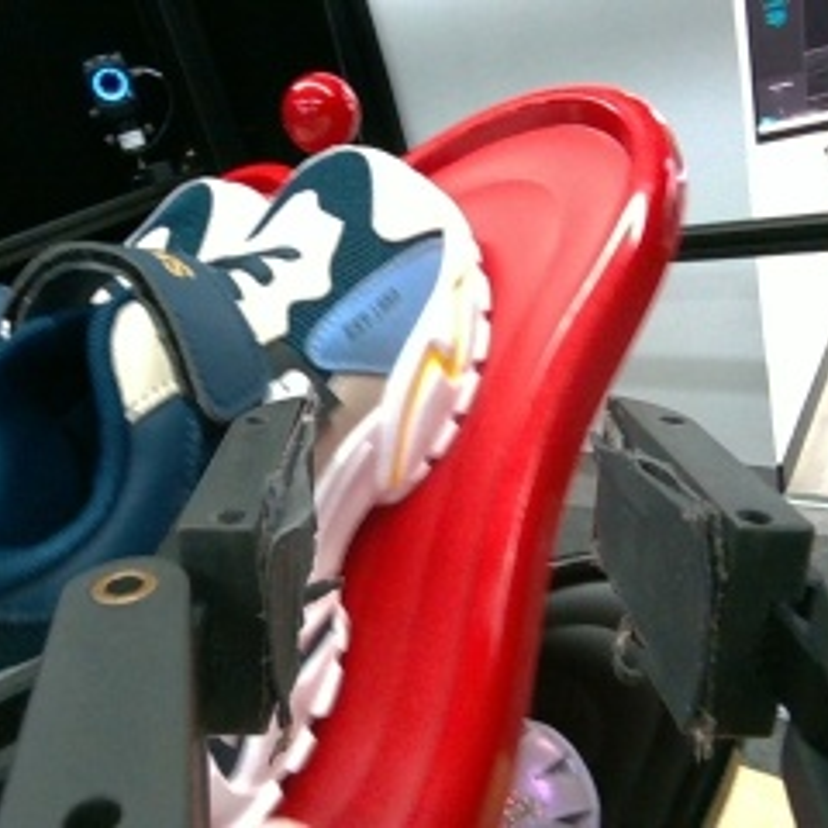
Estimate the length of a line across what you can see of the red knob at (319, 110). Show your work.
Physical span ≈ 3.1 cm
Edge pixels: (285, 121), (358, 99)
Span in the image = √((358 − 285)² + (121 − 99)²) = 76 px
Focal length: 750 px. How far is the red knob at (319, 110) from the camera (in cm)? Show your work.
Depth = focal length × physical span ÷ span in the image = 750 × 3.1 ÷ 76 = 30.6 cm
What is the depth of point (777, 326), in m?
1.566
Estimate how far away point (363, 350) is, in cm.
20.2
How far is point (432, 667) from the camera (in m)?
0.186
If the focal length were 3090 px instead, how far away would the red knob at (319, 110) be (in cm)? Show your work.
Depth = focal length × physical span ÷ span in the image = 3090 × 3.1 ÷ 76 = 126.0 cm
